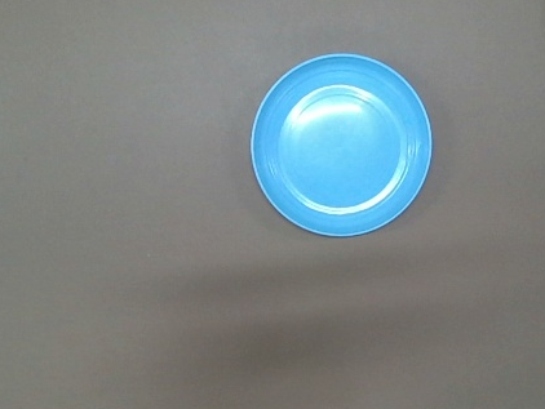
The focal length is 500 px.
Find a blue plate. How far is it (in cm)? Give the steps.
Position in the image: (341, 142)
Endpoints: (341, 54), (341, 235)
Size in pixels = 235 - 54 = 181 px
Real size ~ 19.7 cm
Depth = focal length * real size / size in pixels = 500 * 19.7 / 181 = 54.4 cm
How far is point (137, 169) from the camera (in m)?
0.57
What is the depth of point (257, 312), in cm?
60.0
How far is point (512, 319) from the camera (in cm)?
60.7
